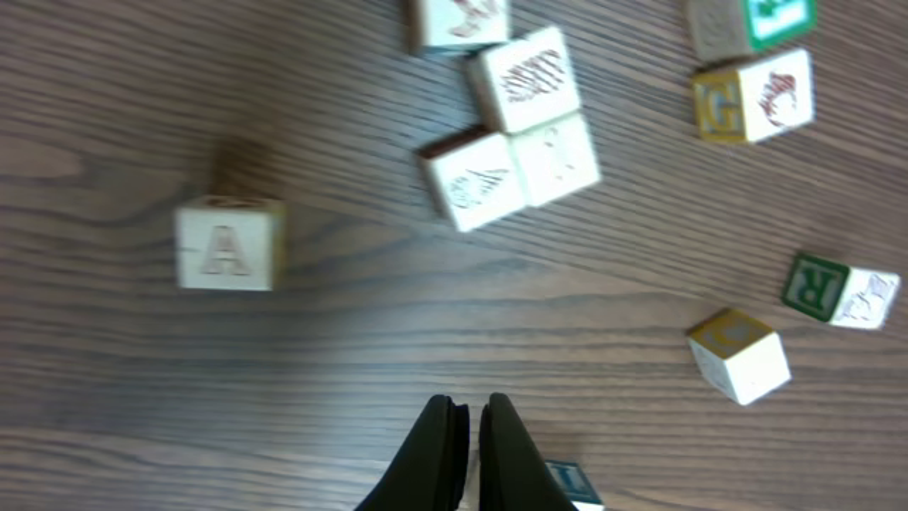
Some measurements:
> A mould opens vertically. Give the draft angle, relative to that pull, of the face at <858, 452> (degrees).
90
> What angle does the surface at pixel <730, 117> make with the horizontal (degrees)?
90
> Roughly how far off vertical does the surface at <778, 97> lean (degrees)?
89
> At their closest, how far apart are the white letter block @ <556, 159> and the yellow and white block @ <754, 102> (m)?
0.063
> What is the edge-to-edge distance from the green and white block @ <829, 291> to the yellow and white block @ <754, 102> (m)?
0.078
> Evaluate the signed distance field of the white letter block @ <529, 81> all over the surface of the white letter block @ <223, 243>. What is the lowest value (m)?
0.087
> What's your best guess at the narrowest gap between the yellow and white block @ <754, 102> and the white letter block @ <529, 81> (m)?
0.067
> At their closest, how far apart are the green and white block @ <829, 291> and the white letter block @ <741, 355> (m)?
0.024
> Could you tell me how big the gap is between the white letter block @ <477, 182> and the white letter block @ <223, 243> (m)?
0.058
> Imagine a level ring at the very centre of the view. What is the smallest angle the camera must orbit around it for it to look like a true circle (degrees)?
19
